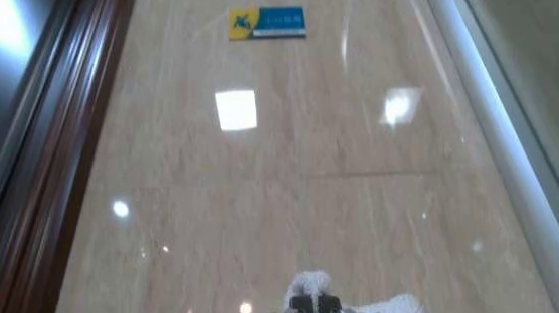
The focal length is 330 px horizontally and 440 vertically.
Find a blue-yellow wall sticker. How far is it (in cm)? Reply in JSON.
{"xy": [251, 22], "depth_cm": 51.8}
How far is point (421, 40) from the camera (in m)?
0.510
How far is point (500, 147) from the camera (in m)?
0.399
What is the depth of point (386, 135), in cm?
41.6
